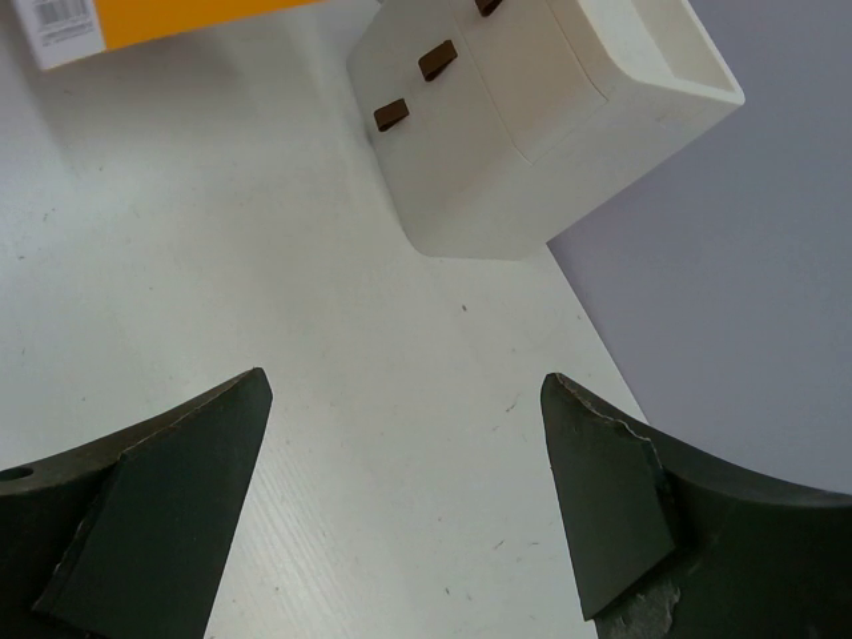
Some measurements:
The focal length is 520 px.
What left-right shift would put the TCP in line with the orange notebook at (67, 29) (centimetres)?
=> 17.2 left
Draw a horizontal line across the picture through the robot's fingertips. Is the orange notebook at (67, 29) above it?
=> yes
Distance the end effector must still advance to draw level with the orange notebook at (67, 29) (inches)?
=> 7.5
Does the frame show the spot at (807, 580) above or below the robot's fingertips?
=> below
